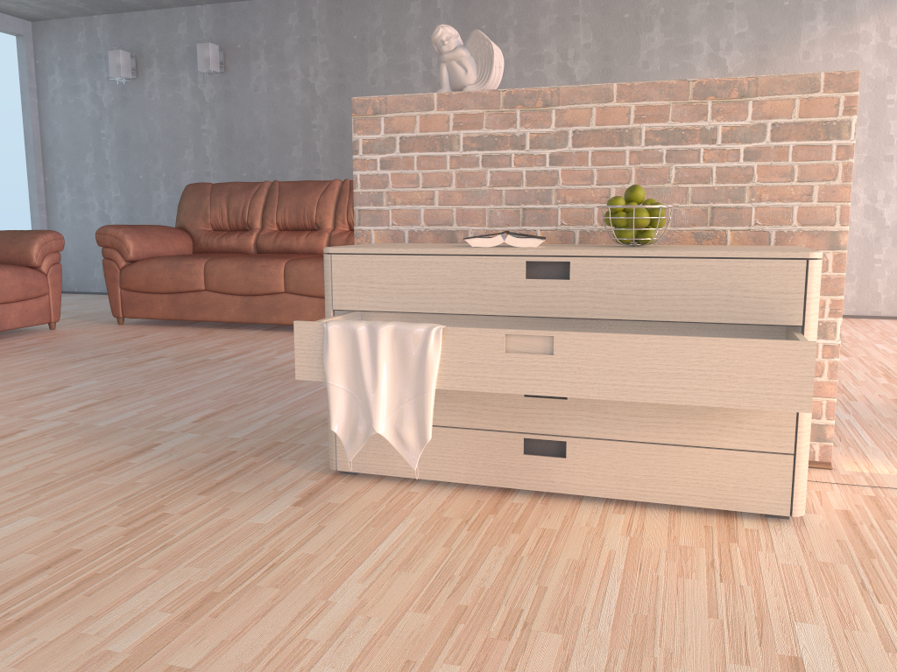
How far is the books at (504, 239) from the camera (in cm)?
202.8
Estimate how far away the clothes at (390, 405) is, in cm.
178.5
